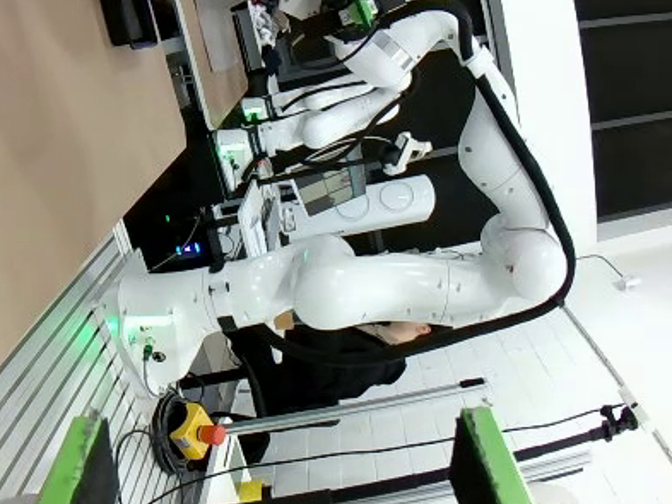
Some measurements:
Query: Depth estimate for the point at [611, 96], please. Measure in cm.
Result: 478.4 cm
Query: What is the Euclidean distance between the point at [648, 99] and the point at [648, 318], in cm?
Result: 199.7 cm
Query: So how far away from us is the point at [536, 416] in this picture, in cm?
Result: 355.6 cm
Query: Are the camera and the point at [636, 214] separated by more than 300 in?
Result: no
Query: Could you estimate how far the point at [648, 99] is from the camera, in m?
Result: 4.797 m
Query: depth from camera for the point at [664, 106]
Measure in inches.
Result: 189.7 in
